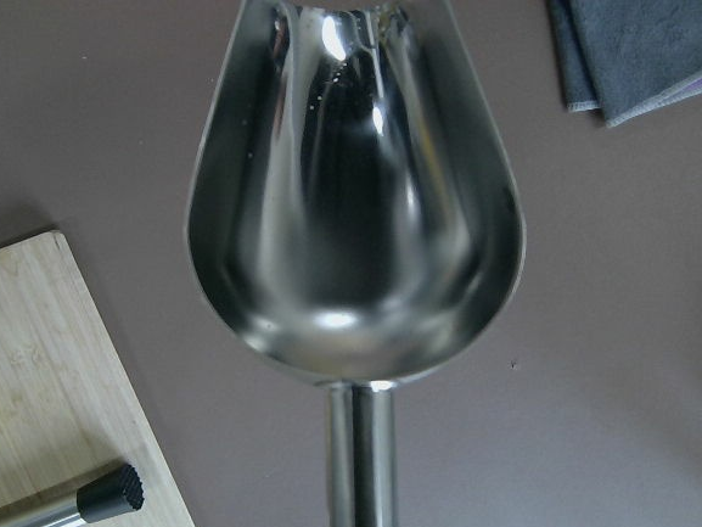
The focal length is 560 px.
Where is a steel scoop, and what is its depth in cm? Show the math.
Pixel: (357, 222)
Edge pixels: (205, 292), (510, 292)
Size in pixels = 510 - 205 = 305 px
Real size ~ 8.3 cm
Distance = focal length * real size / size in pixels = 560 * 8.3 / 305 = 15.2 cm
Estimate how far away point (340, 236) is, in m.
0.144
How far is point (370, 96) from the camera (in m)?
0.154
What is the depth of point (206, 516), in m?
0.426
